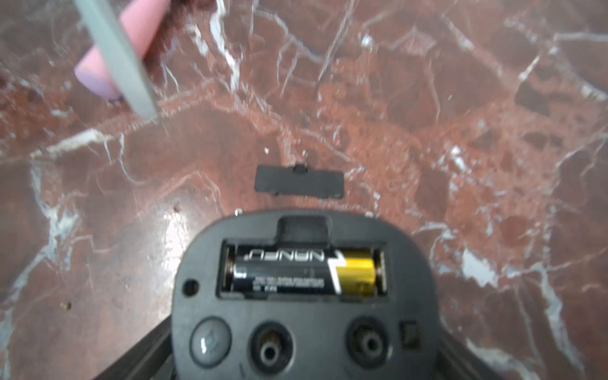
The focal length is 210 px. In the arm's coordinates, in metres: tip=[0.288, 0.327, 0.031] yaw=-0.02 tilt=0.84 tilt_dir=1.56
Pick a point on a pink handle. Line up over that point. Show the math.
Pink handle: at (142, 15)
Spot straight below the gripper: (298, 313)
Gap right in the image ≈ -0.123 m
Gap up in the image ≈ 0.193 m
Image right, in the arm's axes = (cos(yaw), sin(yaw)) = (cos(-0.02), sin(-0.02)) = (1.000, -0.020)
Image up, in the arm's axes = (-sin(yaw), cos(yaw)) = (0.020, 1.000)
Move = gap right × image right + gap up × image up = -0.123 × (1.000, -0.020) + 0.193 × (0.020, 1.000) = (-0.119, 0.195) m
Goal = tip + move = (0.288, 0.327) + (-0.119, 0.195) = (0.169, 0.522) m
Length of the move = √((-0.119)² + 0.195²) = 0.228 m
Lined up to begin with (within 0.02 m)? 0.228 ≥ 0.02, so no
